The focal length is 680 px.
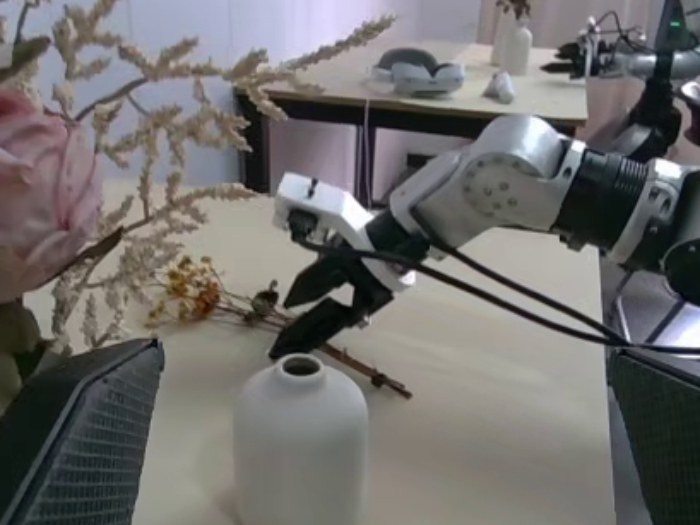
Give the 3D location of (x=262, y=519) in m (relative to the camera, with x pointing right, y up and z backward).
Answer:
(-0.048, -0.139, -0.355)

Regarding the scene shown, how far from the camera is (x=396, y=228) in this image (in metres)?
0.48

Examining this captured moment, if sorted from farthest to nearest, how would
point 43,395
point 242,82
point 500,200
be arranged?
point 500,200, point 242,82, point 43,395

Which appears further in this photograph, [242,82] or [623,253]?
[623,253]

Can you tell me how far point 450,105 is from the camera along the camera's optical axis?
53.71 inches

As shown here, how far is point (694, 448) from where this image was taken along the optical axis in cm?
7.7

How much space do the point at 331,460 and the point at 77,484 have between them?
278mm

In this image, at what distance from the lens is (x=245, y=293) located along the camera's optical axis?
25.26 inches

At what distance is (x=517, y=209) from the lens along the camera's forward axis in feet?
1.45

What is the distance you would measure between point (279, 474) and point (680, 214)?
0.28 m

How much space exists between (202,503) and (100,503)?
341 mm

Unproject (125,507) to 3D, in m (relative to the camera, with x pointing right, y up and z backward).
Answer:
(-0.029, -0.031, -0.083)

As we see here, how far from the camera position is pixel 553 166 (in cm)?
42.5

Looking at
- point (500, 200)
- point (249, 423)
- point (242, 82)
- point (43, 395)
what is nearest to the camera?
point (43, 395)

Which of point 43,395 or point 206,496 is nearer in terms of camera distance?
point 43,395

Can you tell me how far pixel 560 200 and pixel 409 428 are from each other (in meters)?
0.18

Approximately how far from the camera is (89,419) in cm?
7.2

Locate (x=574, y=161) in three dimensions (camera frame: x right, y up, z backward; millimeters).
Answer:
(137, 61, -423)

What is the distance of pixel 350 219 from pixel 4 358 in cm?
35.2

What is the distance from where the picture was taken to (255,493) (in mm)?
354

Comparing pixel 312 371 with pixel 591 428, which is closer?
pixel 312 371

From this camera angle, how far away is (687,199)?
41.6cm

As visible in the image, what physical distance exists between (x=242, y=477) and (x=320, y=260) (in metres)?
0.18
